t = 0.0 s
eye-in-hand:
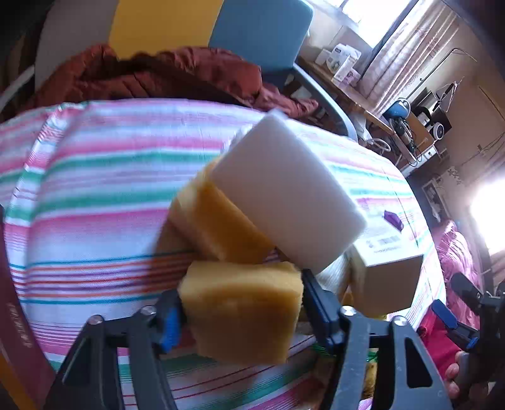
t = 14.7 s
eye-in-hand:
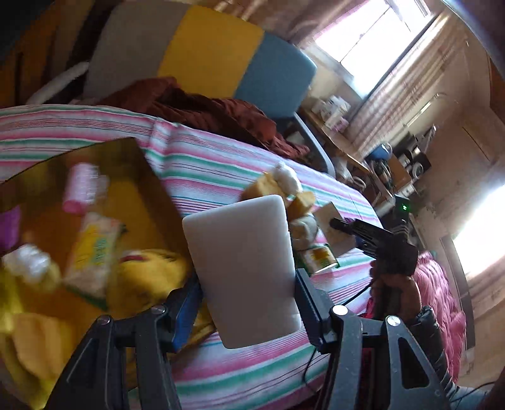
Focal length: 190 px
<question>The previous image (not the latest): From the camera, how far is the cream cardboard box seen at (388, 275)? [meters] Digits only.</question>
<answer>0.11</answer>
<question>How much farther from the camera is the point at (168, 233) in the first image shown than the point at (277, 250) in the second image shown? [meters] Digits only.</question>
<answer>0.04</answer>
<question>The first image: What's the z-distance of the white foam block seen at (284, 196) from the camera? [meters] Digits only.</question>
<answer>0.11</answer>
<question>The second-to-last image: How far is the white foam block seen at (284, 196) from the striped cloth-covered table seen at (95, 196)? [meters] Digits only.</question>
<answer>0.16</answer>
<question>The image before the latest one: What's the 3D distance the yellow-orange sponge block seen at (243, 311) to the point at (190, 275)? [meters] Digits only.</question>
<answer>0.04</answer>
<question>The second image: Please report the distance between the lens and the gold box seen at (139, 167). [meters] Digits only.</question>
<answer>0.25</answer>
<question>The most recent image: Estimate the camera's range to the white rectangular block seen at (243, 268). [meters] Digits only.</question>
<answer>0.10</answer>
